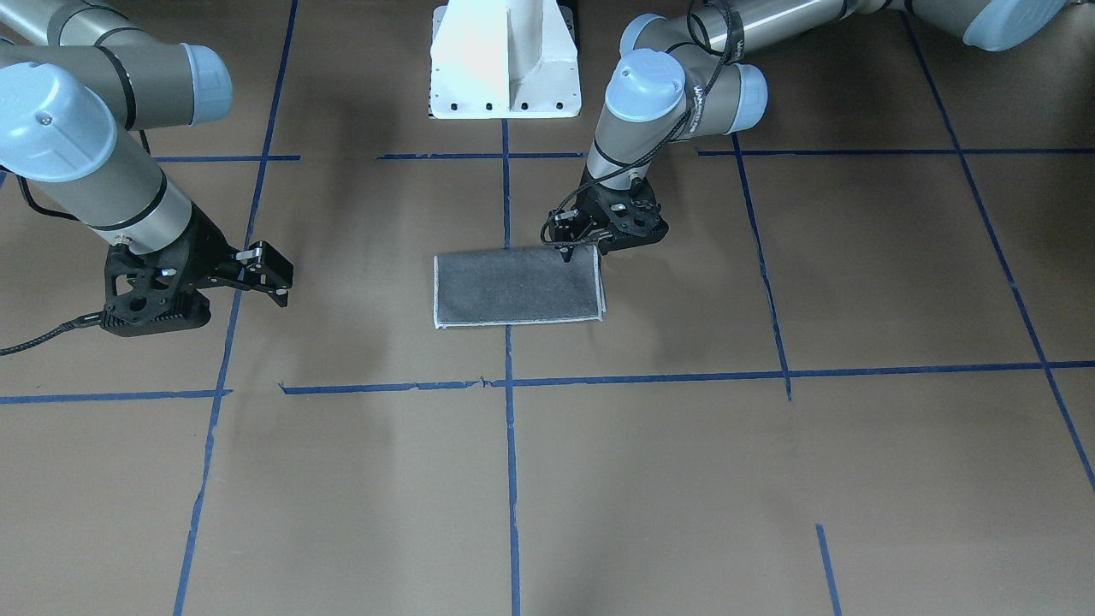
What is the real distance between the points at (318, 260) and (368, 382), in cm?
21.4
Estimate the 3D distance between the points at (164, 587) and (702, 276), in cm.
82.8
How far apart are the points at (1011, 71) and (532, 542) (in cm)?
123.9
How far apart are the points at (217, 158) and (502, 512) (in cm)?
73.2
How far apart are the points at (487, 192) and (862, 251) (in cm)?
61.5
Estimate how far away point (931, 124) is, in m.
1.068
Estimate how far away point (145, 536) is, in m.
0.732
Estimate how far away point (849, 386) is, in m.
0.852
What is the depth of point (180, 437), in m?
0.783
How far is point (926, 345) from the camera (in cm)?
88.6
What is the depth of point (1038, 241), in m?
0.972
